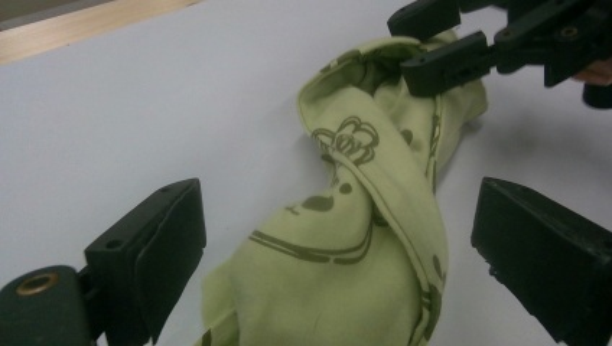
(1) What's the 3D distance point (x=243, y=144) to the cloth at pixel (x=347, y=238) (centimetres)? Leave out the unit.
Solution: 11
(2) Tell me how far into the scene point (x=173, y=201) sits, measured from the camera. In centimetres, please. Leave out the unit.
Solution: 7
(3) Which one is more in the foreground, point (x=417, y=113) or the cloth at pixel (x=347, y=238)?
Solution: cloth at pixel (x=347, y=238)
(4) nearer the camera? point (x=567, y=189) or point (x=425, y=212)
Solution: point (x=425, y=212)
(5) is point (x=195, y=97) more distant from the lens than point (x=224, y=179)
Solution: Yes
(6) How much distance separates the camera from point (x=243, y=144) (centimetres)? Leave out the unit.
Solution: 20
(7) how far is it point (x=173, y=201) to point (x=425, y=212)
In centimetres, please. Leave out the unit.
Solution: 9
